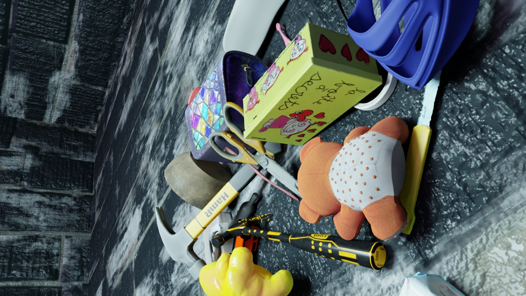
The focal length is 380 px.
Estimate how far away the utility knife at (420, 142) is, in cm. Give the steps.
Edges: (433, 78), (403, 233)
True size across the line of sight ≈ 19.7 cm
Size in pixels = √((433 − 403)² + (233 − 78)²) = 158 px
Depth = focal length × true size / size in pixels = 380 × 19.7 / 158 = 47.4 cm
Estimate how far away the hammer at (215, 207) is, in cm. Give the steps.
Edges: (281, 143), (192, 277)
True size across the line of sight ≈ 32.0 cm
Size in pixels = √((281 − 192)² + (277 − 143)²) = 161 px
Depth = focal length × true size / size in pixels = 380 × 32.0 / 161 = 75.5 cm
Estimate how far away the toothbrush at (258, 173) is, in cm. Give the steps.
Edges: (224, 148), (297, 200)
True size across the line of sight ≈ 16.8 cm
Size in pixels = √((297 − 224)² + (200 − 148)²) = 90 px
Depth = focal length × true size / size in pixels = 380 × 16.8 / 90 = 70.9 cm
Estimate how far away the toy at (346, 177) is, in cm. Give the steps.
Edges: (385, 118), (385, 239)
True size across the line of sight ≈ 16.7 cm
Size in pixels = 239 − 118 = 121 px
Depth = focal length × true size / size in pixels = 380 × 16.7 / 121 = 52.4 cm
